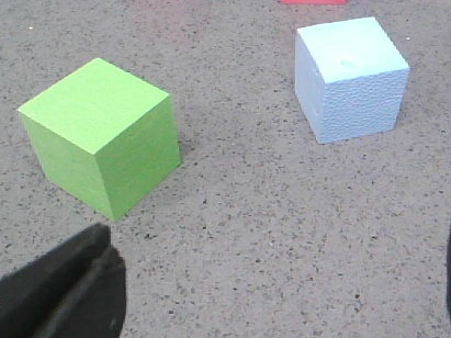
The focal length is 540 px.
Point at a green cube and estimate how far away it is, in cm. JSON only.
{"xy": [102, 136], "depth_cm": 29.5}
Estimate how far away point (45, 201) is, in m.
0.338
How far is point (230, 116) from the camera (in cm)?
39.9
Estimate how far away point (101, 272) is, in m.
0.095
